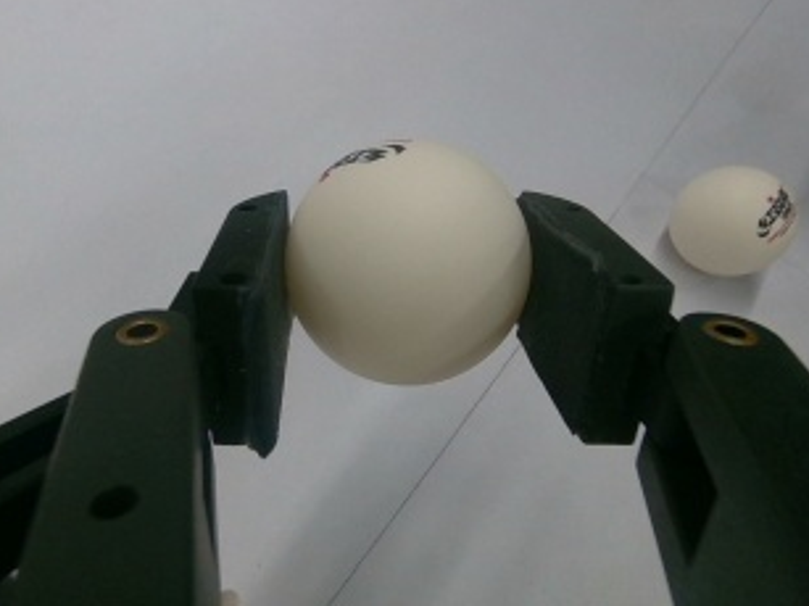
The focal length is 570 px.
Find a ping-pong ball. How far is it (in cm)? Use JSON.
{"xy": [733, 222], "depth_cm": 19.4}
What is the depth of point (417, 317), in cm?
9.4
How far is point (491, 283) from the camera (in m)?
0.097
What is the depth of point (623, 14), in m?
0.308
